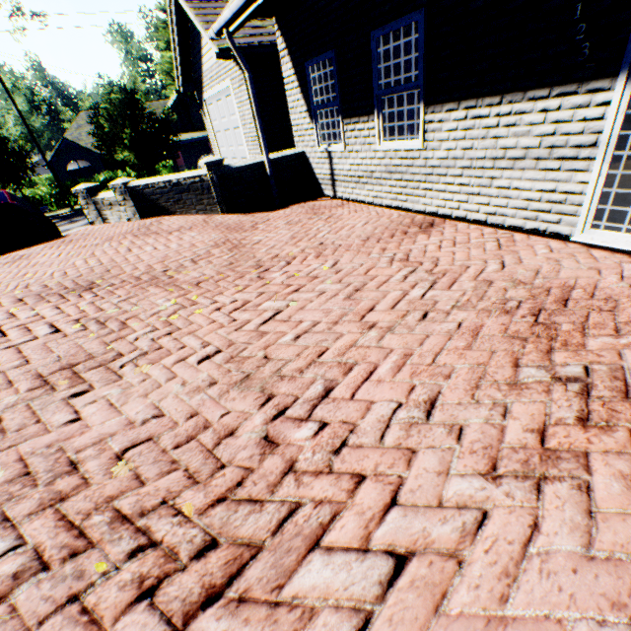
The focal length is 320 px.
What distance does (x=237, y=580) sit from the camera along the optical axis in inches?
54.8

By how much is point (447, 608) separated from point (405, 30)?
6.37 meters

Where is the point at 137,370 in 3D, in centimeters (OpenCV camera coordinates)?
(-153, 47, 271)

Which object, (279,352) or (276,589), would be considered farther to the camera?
(279,352)

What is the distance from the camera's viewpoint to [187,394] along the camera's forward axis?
2408mm

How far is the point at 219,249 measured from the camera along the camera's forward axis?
5164 millimetres

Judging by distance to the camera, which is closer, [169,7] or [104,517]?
[104,517]

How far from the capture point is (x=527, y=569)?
1.29m

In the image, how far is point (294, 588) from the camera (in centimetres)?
134

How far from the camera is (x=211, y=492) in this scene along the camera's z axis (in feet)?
5.73

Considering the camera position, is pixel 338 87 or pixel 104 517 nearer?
pixel 104 517

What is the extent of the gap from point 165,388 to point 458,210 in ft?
15.0

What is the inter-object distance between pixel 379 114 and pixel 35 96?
10156cm

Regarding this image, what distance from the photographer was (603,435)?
1.72 m

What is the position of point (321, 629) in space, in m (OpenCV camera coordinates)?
(0.02, 1.22, 1.22)

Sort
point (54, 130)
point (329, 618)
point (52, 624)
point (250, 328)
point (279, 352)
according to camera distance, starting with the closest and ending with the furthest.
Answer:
point (329, 618)
point (52, 624)
point (279, 352)
point (250, 328)
point (54, 130)

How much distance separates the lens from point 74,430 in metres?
2.23

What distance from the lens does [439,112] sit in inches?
173

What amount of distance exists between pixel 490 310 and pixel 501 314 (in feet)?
0.32

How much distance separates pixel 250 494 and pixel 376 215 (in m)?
5.15

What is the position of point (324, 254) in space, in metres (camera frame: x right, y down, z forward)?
(0.13, -0.86, 4.46)

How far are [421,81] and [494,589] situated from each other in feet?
17.7

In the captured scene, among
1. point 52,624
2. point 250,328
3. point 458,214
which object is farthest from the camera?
point 458,214
